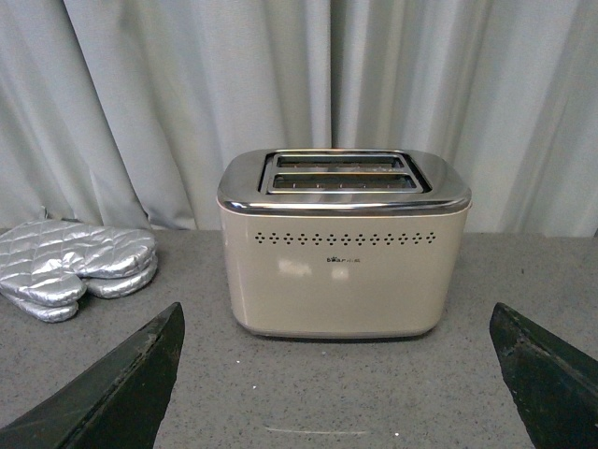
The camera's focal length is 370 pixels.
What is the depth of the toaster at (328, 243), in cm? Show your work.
Physical size: about 23.2 cm
Endpoints: (225, 242), (459, 245)
Size in pixels = sqrt((459 - 225)^2 + (245 - 242)^2) = 234 px
Distance from the camera = focal length * physical size / size in pixels = 370 * 23.2 / 234 = 36.7 cm
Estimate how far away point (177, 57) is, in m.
0.515
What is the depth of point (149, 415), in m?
0.082
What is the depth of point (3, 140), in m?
0.571
